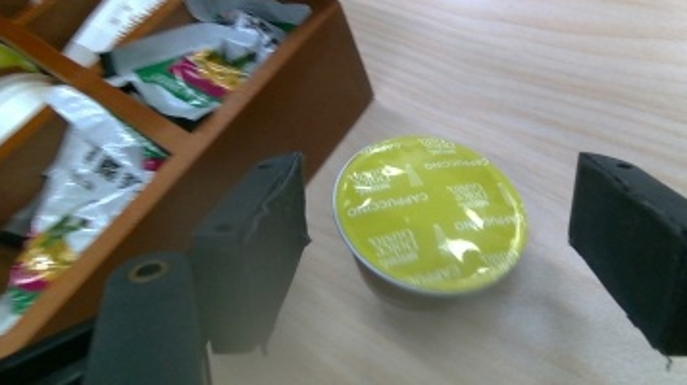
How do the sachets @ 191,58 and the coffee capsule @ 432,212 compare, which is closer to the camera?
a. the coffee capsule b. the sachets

a. the coffee capsule

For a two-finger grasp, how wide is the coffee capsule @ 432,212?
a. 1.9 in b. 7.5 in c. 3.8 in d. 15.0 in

a. 1.9 in

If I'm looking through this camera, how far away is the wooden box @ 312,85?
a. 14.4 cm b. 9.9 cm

a. 14.4 cm

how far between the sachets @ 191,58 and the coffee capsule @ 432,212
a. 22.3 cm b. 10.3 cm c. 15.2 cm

b. 10.3 cm

